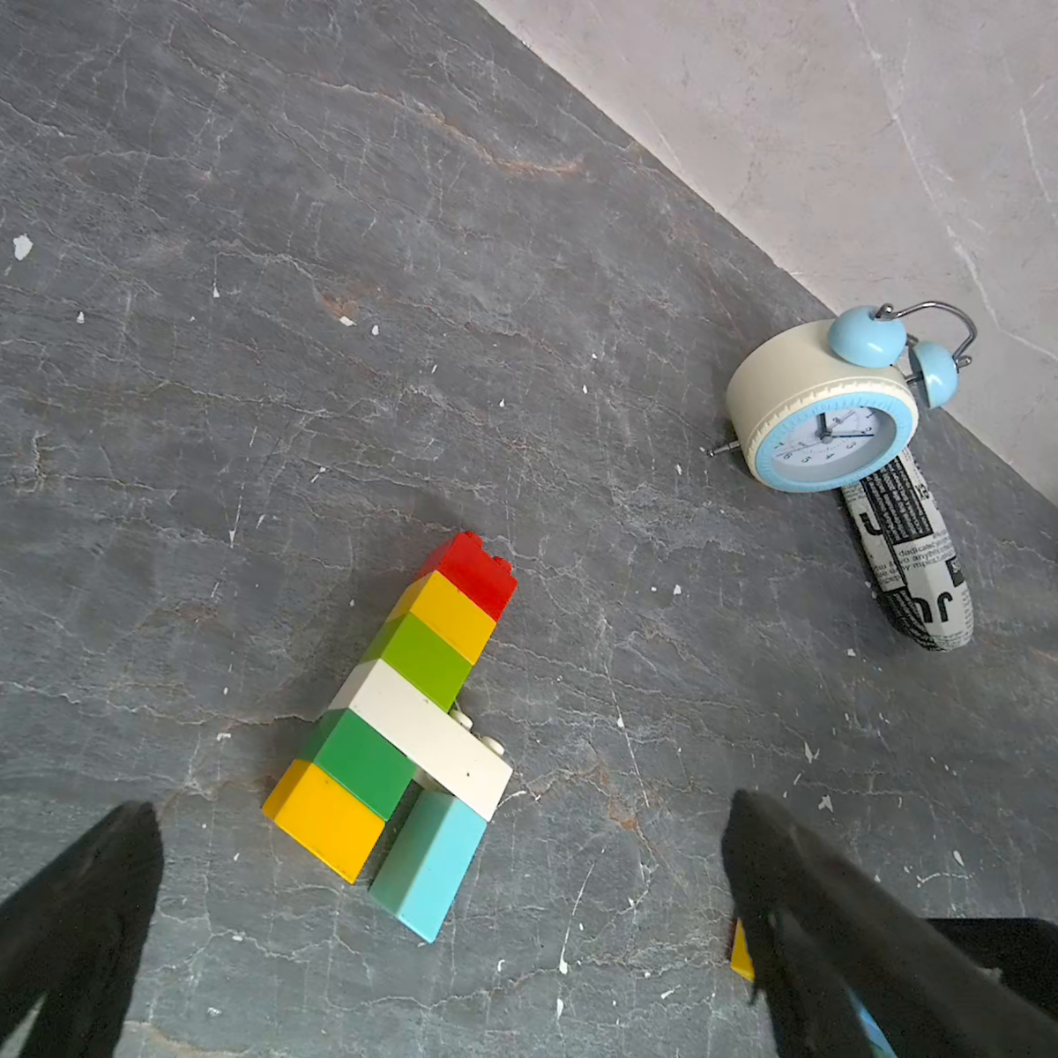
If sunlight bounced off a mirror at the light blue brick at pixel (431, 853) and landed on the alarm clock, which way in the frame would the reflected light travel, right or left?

right

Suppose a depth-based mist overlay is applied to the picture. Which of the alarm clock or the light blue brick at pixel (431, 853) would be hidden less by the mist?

the light blue brick

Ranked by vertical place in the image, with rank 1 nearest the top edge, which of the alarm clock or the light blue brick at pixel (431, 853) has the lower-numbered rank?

the alarm clock

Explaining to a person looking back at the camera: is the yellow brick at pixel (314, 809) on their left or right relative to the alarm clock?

right

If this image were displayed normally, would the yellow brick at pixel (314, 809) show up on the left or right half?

left

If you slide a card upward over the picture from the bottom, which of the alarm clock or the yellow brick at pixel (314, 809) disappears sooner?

the yellow brick

